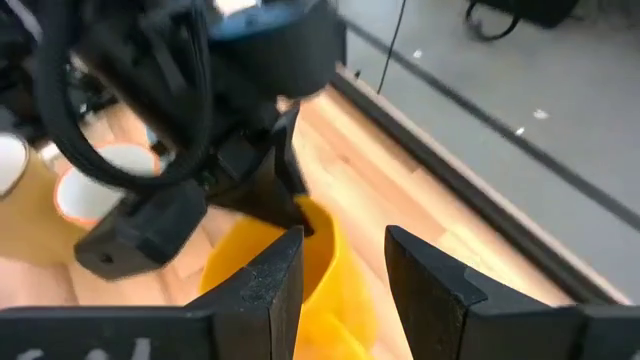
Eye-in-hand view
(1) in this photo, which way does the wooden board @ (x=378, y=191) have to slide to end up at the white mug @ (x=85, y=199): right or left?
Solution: Left.
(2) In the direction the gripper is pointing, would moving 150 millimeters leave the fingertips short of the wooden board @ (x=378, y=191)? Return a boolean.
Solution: True
